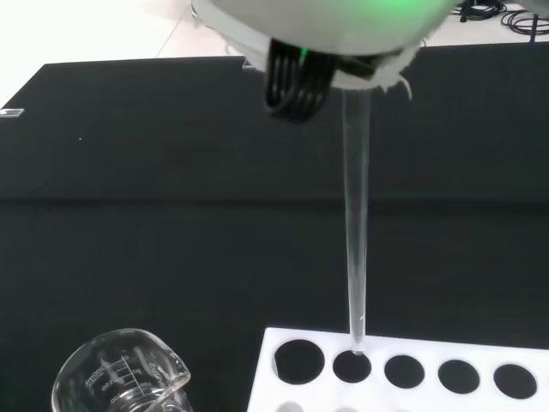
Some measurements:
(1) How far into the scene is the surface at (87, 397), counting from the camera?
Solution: Roughly 32.5 cm.
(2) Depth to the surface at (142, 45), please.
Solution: Somewhere near 252.8 cm.
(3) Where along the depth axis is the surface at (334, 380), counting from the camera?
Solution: About 29.2 cm.
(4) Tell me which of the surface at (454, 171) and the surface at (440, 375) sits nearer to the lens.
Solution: The surface at (440, 375) is the nearer one.
